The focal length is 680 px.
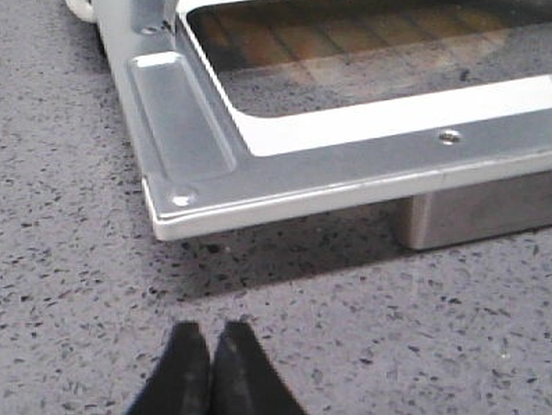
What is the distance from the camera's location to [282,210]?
0.172 meters

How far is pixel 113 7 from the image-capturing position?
259 mm

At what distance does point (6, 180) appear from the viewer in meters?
0.238

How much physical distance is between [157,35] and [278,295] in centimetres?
10.7

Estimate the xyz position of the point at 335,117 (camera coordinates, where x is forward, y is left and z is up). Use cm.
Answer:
(20.2, -1.7, 2.6)

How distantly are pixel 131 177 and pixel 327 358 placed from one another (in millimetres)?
102

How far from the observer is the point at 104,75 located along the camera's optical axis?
30.3 centimetres

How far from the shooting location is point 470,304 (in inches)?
7.49

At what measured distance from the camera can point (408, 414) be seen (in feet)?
0.535

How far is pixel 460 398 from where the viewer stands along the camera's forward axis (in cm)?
16.7

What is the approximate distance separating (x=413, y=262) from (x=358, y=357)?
0.040 m

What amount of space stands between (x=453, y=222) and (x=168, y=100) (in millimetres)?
91

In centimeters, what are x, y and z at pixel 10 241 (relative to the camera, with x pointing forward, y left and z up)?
(21.1, 8.4, -1.1)

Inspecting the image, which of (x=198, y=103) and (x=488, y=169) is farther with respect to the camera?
(x=198, y=103)

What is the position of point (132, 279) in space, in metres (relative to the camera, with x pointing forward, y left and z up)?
(0.197, 0.042, -0.021)

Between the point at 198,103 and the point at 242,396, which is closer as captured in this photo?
the point at 242,396

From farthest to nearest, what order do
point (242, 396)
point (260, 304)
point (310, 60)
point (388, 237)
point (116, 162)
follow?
point (310, 60) → point (116, 162) → point (388, 237) → point (260, 304) → point (242, 396)

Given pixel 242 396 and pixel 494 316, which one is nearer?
pixel 242 396

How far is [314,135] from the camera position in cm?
19.4

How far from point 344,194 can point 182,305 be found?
5.4 cm

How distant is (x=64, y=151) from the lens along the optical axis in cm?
25.3

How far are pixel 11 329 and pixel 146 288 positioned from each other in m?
0.038

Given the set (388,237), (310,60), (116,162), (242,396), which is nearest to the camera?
(242,396)
